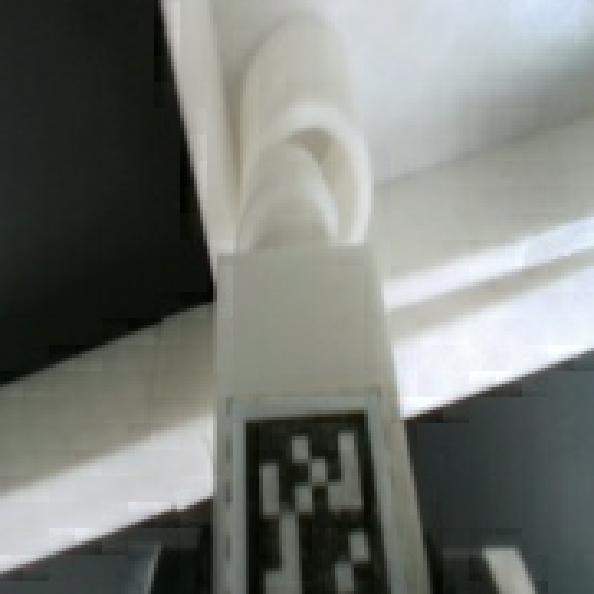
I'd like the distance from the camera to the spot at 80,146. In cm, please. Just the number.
15.5
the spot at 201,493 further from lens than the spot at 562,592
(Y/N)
N
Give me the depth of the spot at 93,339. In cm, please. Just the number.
18.2
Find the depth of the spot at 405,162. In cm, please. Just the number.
16.8
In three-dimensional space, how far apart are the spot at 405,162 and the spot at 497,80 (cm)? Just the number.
3.0
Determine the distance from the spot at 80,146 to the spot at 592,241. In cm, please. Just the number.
15.0
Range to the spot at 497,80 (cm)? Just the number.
15.9
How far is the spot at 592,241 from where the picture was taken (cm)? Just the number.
15.1
